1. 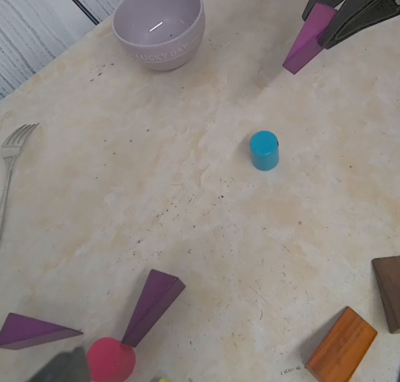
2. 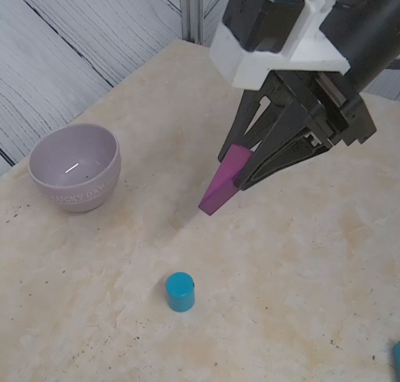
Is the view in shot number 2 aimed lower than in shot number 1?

No

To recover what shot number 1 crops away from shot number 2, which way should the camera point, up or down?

Up

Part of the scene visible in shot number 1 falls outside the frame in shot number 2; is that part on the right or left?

Left

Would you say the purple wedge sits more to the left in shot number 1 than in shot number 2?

No

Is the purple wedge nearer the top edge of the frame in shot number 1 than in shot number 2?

Yes

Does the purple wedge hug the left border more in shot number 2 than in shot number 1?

Yes

